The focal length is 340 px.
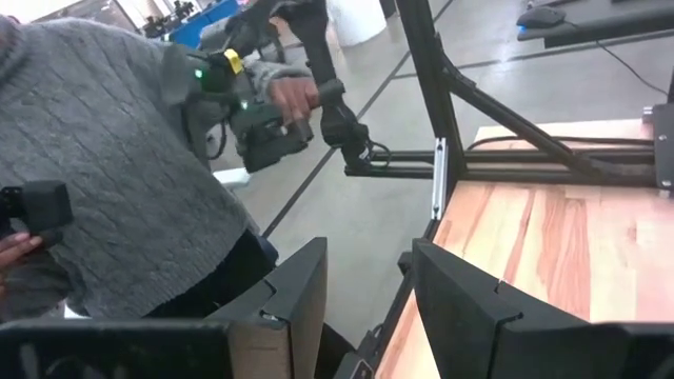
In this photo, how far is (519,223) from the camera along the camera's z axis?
1.842 ft

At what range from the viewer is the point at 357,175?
0.84 metres

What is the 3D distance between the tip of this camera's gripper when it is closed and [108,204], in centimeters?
48.1

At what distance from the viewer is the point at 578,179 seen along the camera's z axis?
1.842ft

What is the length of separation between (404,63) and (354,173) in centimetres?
306.8

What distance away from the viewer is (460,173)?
2.243ft

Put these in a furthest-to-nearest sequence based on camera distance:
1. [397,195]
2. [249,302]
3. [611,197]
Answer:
[397,195] > [611,197] > [249,302]

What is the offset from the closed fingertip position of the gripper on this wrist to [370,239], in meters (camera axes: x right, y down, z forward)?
(0.164, 0.245, 1.738)

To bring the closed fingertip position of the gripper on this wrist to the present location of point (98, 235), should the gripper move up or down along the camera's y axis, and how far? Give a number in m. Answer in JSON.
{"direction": "down", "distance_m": 0.043}

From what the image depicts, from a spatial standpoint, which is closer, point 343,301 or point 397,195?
point 343,301

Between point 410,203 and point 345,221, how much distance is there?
1.288 ft

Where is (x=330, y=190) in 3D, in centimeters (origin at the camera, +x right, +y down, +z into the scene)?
(-5.4, -0.5, 235.7)

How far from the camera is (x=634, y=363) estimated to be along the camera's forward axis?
3.6 cm

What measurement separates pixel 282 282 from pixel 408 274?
0.54 m

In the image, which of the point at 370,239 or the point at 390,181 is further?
the point at 390,181

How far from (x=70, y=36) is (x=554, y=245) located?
0.75 meters

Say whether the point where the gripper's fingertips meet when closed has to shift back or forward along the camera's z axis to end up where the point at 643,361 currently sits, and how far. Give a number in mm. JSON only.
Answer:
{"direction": "back", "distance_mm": 74}

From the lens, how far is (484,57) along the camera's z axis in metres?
3.00

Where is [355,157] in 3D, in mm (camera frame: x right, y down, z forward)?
(42, -80, 816)

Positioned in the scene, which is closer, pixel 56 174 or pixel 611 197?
pixel 56 174

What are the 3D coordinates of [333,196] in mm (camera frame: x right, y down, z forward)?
(-31, 37, 2285)

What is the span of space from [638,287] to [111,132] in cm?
72.0

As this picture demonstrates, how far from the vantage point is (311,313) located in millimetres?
75

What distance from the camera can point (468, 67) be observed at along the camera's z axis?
3002 millimetres

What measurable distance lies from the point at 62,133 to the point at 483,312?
54.6 centimetres

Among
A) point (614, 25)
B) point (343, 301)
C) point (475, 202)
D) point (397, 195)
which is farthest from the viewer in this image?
point (397, 195)

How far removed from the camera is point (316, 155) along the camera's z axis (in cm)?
282.3
